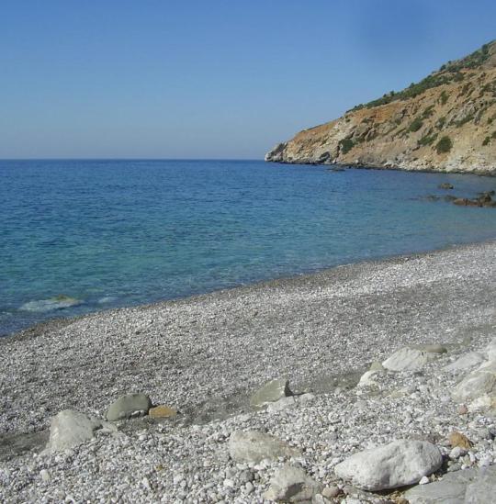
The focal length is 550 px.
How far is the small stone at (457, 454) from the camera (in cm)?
700.8
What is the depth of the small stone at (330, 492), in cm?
656.6
